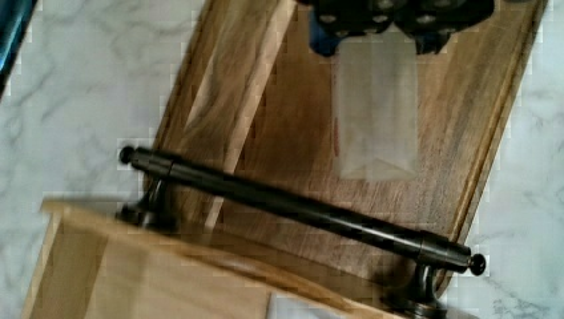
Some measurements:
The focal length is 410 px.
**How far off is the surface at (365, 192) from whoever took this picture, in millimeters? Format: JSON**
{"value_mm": 391}

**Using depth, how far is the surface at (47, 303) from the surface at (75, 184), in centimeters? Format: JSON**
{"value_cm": 14.4}

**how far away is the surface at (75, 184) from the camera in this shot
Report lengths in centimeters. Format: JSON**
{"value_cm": 44.6}

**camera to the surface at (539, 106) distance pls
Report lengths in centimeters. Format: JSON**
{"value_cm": 39.0}

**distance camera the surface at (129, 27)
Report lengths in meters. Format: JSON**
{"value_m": 0.456}

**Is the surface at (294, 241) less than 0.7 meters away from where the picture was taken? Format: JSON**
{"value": true}

